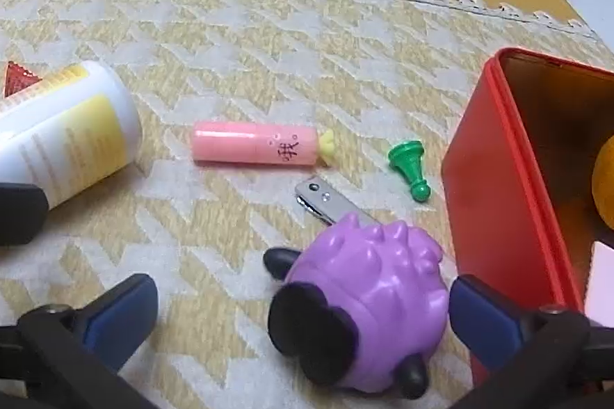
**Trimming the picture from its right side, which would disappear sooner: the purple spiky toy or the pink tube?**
The purple spiky toy.

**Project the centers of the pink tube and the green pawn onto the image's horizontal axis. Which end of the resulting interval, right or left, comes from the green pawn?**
Right.

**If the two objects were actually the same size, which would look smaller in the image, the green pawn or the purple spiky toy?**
The green pawn.

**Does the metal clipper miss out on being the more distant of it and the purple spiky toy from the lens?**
No.

